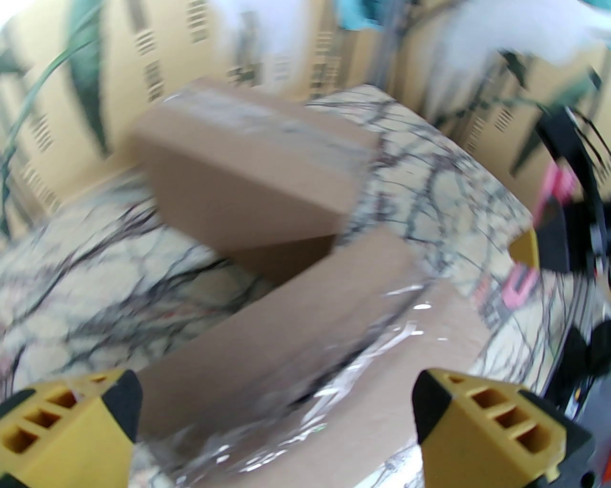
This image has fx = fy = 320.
The fingertips would draw level with the box located at (x=258, y=175) after a forward move of 195 mm.
Getting the TCP in line with the box located at (x=258, y=175) takes 2 mm left and 6 mm up.
